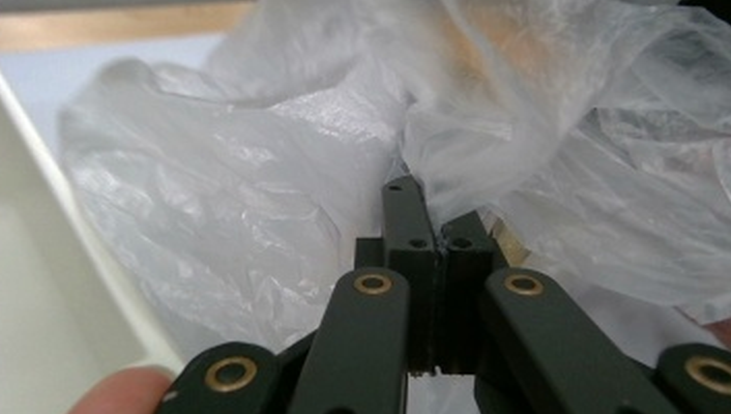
Q1. distance from camera to point (x=42, y=363)?
A1. ~167 millimeters.

Q2. how far away is point (x=34, y=106) from the camera in this shot
A2. ~272 millimeters.

Q3. How far off is point (x=446, y=288) from whoever took this picture?
A3. ~85 millimeters.

Q4. what depth is point (x=42, y=110) at
A4. ~271 millimeters.

